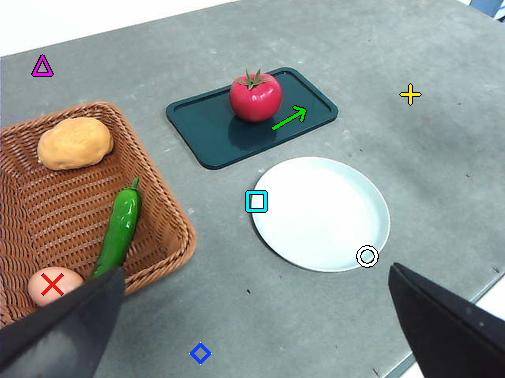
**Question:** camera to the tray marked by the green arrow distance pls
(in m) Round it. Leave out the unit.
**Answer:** 0.63

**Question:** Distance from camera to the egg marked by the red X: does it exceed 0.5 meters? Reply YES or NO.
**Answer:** NO

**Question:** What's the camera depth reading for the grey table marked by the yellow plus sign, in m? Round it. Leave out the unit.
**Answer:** 0.68

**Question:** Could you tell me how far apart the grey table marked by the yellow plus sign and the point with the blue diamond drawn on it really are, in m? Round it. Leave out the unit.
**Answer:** 0.58

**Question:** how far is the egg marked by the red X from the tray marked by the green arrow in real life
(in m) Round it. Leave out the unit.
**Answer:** 0.46

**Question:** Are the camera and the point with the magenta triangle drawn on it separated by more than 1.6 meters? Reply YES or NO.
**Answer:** NO

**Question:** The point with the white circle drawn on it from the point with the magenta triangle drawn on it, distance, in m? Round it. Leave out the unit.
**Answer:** 0.65

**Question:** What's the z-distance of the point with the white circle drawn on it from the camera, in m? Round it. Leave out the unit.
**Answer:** 0.45

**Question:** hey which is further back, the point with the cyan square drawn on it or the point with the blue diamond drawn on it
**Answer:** point with the cyan square drawn on it

